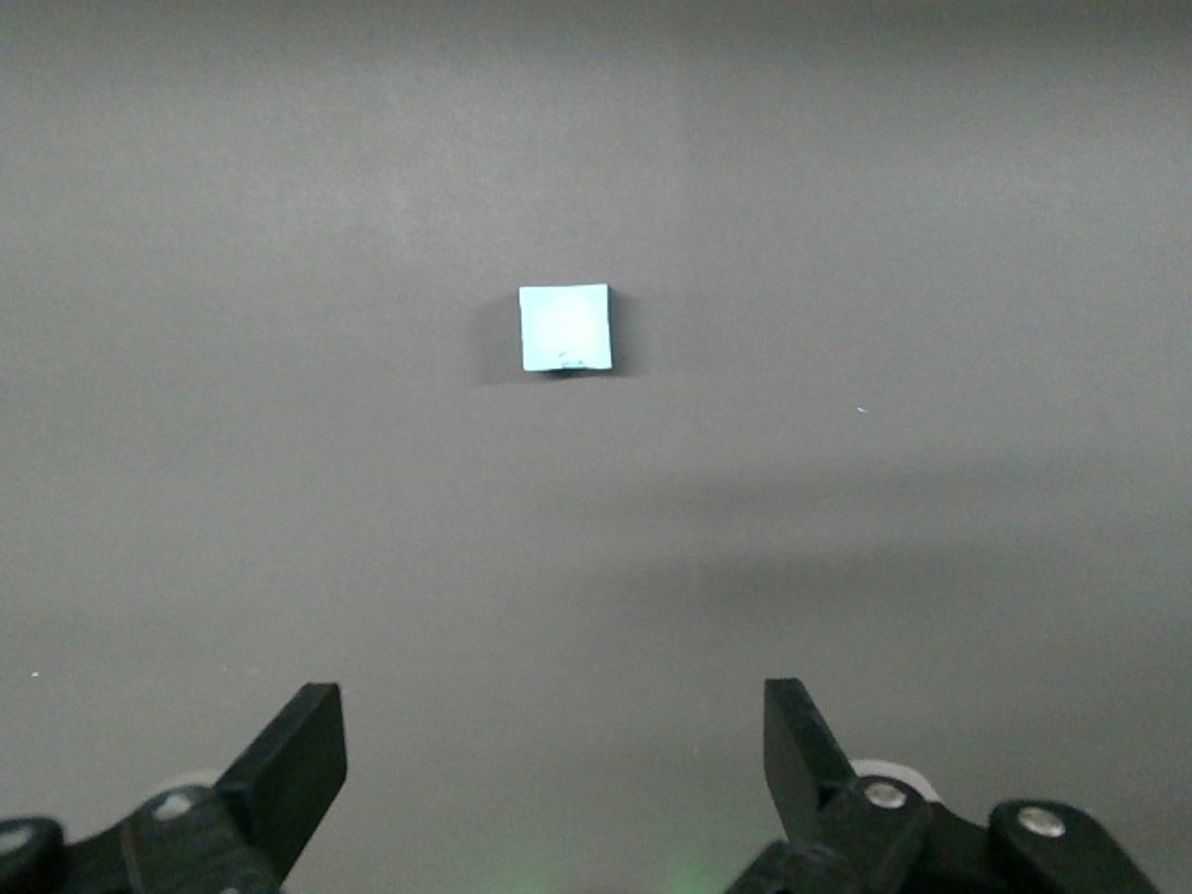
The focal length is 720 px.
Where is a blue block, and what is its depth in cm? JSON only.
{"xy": [565, 328], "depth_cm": 50.6}
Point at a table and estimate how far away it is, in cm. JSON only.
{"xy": [969, 280], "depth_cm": 55.0}
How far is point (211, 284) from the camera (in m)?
0.548
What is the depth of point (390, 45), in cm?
51.6
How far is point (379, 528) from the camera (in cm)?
58.7
